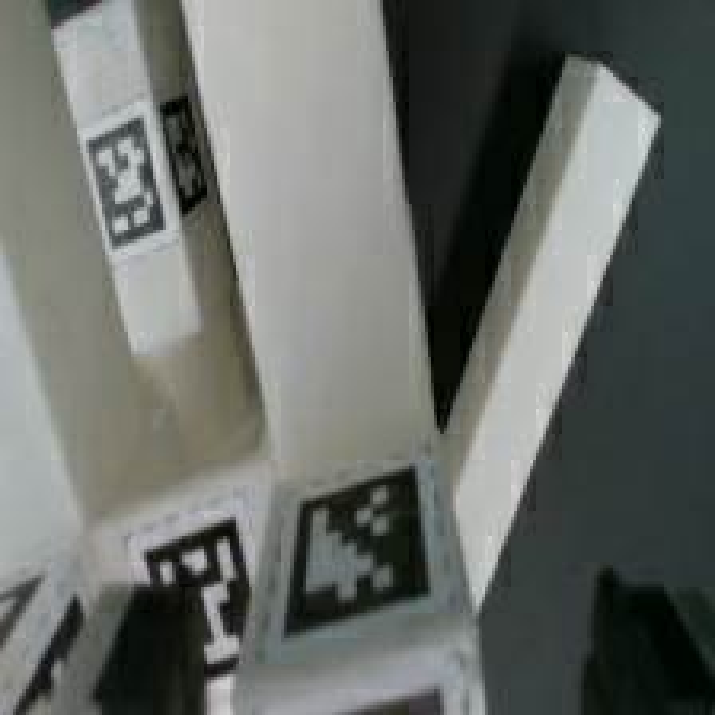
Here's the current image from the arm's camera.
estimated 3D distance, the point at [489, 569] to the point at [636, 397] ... 70 mm
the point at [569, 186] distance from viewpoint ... 147 mm
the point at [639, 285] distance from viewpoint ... 184 mm
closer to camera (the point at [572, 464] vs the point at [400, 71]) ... the point at [400, 71]
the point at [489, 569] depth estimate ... 176 mm
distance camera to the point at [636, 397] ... 192 mm
